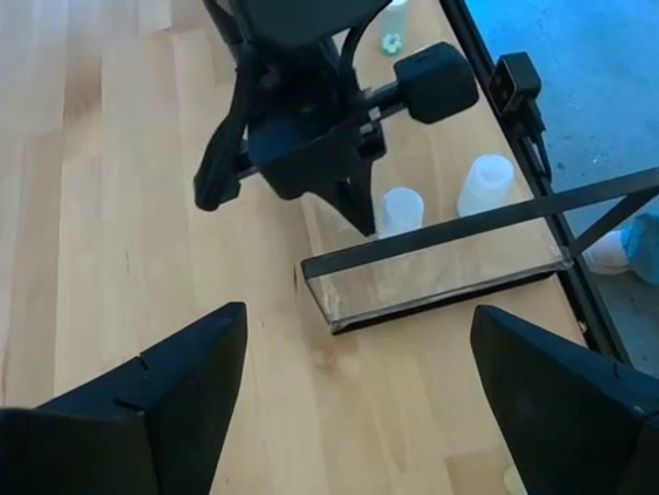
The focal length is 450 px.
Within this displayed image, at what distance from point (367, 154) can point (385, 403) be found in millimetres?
213

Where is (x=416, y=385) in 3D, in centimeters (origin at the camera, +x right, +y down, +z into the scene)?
(7.4, 11.7, 37.7)

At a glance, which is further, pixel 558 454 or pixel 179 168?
pixel 179 168

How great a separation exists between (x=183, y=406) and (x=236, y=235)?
38.2 centimetres

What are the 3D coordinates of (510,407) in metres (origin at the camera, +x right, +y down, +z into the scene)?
(0.036, 0.032, 0.088)

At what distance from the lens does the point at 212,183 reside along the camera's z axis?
277 millimetres

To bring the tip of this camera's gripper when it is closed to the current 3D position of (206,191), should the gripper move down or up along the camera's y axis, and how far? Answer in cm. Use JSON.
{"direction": "up", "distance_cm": 5.5}

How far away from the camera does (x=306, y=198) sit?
40.5 centimetres

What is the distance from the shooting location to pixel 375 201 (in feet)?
1.306

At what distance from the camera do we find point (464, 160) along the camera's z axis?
15.96 inches

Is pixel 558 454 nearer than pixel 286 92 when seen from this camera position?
Yes

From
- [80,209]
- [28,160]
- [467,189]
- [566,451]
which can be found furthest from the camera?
[28,160]

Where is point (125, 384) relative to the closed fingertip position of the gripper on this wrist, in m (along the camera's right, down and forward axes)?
(-0.038, 0.000, -0.045)

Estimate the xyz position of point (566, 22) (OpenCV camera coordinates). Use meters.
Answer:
(0.846, -0.802, 1.598)

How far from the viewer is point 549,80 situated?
1502mm

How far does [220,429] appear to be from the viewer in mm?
89

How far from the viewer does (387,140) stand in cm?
42.1

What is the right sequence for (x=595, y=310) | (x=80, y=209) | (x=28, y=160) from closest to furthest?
(x=595, y=310), (x=80, y=209), (x=28, y=160)

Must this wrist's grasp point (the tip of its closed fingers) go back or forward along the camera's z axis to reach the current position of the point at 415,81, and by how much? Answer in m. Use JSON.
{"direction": "forward", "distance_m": 0.140}

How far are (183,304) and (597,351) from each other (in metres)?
0.371

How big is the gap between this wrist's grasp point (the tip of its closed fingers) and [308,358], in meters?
0.295

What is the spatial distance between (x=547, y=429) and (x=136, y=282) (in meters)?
0.423

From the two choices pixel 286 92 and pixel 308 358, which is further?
pixel 308 358

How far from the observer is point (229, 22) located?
0.232m

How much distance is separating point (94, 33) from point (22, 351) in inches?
16.20

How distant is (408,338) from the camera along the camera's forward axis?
393 mm

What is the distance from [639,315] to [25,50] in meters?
1.458
